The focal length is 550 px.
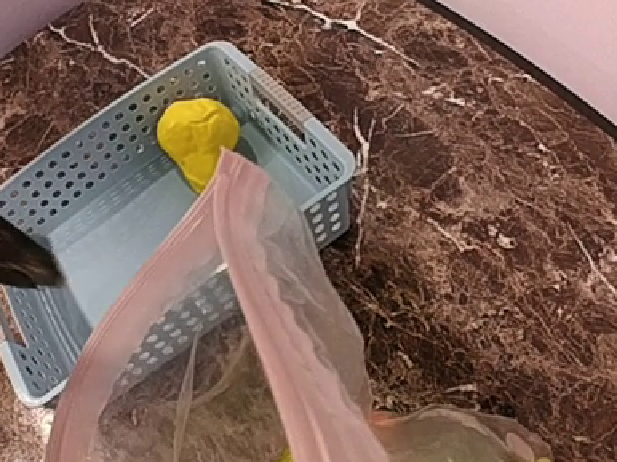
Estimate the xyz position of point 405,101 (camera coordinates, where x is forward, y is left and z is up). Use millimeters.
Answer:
(520, -94, 127)

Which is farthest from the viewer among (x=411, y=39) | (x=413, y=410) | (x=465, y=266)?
(x=411, y=39)

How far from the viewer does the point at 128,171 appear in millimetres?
512

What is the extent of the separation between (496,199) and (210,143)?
250 mm

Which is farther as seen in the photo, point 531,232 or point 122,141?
point 122,141

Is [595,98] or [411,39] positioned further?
[411,39]

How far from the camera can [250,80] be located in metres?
0.463

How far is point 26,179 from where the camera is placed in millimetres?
445

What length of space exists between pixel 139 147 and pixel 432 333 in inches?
12.40

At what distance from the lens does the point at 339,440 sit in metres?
0.067

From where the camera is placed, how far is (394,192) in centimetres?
47.0

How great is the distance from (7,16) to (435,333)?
0.719m

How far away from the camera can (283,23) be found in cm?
60.6

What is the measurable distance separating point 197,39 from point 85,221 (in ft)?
0.852

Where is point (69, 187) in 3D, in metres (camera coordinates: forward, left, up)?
(0.480, 0.223, 0.043)

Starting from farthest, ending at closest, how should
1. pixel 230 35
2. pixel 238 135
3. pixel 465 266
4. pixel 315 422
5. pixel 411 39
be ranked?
pixel 230 35 > pixel 411 39 > pixel 238 135 > pixel 465 266 > pixel 315 422

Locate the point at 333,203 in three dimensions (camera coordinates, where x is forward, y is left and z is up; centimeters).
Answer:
(39.8, -1.8, 2.0)

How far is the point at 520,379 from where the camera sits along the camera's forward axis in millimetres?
377

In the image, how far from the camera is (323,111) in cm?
52.8

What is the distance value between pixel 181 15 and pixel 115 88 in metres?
0.135

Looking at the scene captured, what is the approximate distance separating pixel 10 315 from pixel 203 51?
0.300 meters

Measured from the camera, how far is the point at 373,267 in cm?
43.8

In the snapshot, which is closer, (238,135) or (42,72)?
(238,135)
